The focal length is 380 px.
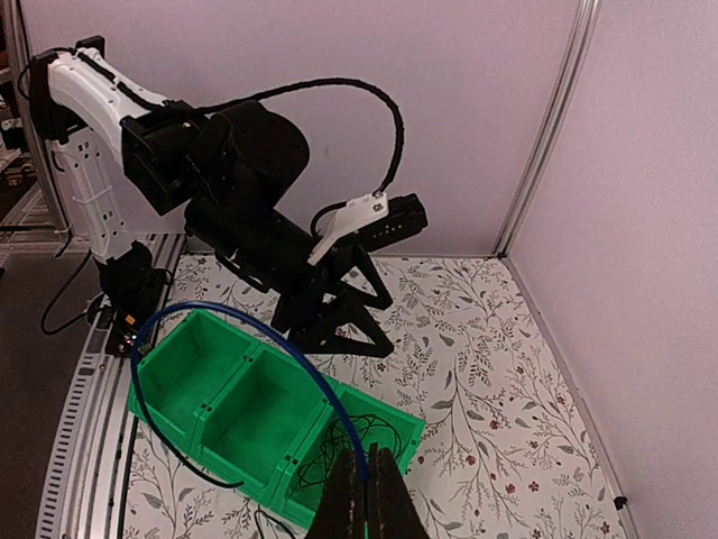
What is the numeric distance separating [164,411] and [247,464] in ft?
0.48

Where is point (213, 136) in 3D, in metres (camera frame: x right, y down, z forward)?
(-0.097, -0.086, 0.230)

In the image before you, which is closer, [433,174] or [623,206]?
[623,206]

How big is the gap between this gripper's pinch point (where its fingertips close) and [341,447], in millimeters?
428

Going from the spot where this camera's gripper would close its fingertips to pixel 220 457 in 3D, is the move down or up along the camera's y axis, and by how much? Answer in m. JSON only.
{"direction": "down", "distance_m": 0.178}

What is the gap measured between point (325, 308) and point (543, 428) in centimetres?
45.8

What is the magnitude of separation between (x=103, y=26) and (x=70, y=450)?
672 mm

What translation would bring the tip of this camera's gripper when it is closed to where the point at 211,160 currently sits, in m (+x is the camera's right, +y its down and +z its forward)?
(-0.103, -0.125, 0.148)

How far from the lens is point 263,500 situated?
37.9 cm

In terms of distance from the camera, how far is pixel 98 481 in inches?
14.65

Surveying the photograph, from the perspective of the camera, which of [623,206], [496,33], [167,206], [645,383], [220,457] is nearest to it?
[167,206]

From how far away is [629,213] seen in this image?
0.50 m

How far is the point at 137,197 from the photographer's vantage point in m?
0.70

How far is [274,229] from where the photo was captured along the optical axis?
292 millimetres

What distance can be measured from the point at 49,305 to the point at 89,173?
0.34 m

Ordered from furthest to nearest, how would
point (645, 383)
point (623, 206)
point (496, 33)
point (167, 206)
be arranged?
point (496, 33) > point (623, 206) > point (645, 383) > point (167, 206)

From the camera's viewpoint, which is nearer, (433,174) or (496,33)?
(496,33)

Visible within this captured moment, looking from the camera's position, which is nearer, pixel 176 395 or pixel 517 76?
pixel 176 395

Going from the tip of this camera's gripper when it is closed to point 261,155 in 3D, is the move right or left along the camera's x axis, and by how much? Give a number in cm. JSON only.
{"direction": "left", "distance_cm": 6.3}

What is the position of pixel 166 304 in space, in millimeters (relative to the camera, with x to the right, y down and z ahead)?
(-346, 68, 621)

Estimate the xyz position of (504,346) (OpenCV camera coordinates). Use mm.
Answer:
(260, 144, 650)

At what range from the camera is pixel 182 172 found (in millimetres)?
268

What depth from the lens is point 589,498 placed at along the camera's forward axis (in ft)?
1.43

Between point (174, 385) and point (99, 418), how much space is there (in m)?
0.13

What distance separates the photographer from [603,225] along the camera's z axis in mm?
563

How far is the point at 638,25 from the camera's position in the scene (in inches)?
16.40

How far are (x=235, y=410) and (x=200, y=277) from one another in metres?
0.30
